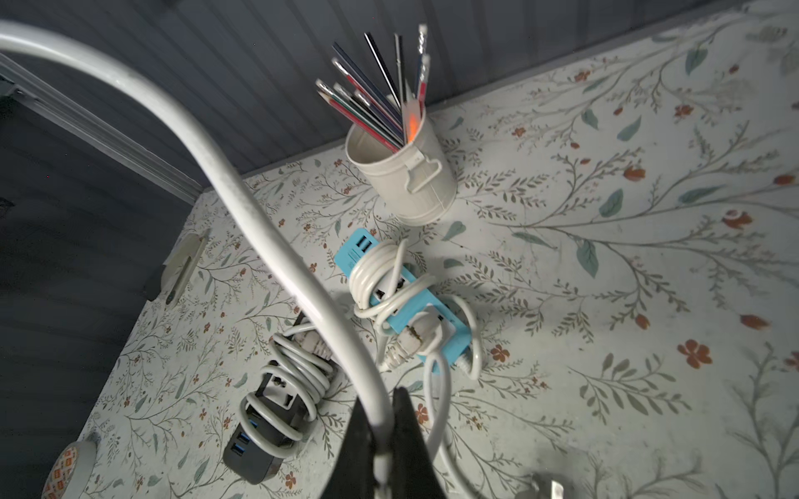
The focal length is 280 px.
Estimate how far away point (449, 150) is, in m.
0.387
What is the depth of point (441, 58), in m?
0.407
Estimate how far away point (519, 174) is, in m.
0.319
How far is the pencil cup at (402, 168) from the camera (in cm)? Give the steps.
Physical span: about 8.2 cm
Edges: (370, 182), (442, 152)
Span in pixels = sqrt((442 - 370)^2 + (182 - 152)^2) = 78 px
Distance = focal length * physical span / span in pixels = 280 * 8.2 / 78 = 29.4 cm
